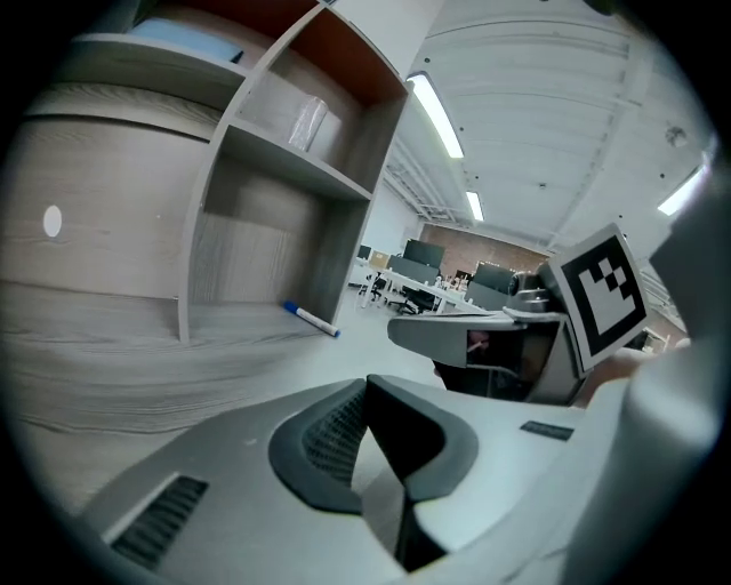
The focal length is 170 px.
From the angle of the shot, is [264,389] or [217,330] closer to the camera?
[264,389]

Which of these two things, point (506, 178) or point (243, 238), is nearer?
point (243, 238)

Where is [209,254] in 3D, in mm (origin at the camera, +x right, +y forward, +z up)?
(-269, 242, 61)

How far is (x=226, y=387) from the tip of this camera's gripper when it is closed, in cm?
15.9

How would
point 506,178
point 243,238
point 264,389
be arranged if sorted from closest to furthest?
point 264,389
point 243,238
point 506,178

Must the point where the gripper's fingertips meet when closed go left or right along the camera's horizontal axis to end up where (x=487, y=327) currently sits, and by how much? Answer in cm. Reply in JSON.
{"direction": "right", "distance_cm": 6.8}

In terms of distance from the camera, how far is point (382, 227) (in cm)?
404.1

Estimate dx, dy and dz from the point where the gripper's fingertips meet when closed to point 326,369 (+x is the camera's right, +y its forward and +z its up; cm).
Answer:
(-6.0, 11.8, -6.1)

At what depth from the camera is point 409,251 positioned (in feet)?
8.170

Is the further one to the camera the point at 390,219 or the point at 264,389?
the point at 390,219

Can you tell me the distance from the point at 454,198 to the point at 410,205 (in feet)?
4.032

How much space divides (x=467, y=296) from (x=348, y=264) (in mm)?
2001

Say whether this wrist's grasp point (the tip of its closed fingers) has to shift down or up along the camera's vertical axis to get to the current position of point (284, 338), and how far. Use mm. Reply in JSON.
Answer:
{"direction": "down", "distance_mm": 28}

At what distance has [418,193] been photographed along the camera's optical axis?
3.841 meters

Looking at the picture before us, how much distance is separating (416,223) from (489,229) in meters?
2.037

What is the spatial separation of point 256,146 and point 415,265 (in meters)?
2.351

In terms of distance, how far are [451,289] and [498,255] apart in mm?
2920

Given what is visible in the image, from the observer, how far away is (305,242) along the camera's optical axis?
0.371 metres

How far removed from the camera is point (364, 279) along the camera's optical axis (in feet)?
12.695

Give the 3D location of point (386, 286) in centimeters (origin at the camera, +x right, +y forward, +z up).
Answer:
(46.8, 330.6, 5.3)

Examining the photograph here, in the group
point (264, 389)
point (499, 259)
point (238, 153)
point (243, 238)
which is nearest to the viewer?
point (264, 389)

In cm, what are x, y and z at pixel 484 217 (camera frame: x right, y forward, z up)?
(310.0, 364.7, 181.0)

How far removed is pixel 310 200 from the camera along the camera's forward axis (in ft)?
1.113

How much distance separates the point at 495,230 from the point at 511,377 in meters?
5.145

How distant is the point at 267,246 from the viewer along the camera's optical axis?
1.038 feet

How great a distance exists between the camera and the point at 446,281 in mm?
2210

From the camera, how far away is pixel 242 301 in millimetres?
315
